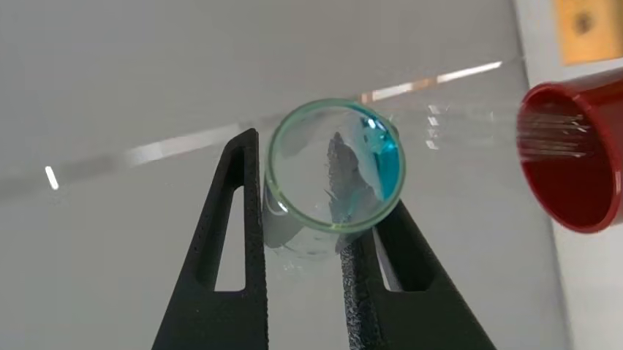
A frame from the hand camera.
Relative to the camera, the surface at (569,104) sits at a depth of 27.7 cm.
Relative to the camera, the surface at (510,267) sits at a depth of 48.2 cm.
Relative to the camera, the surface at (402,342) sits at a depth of 7.5 cm.
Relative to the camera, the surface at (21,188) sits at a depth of 39.7 cm.
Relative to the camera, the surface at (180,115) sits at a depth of 40.7 cm.
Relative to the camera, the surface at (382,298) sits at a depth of 8.2 cm.
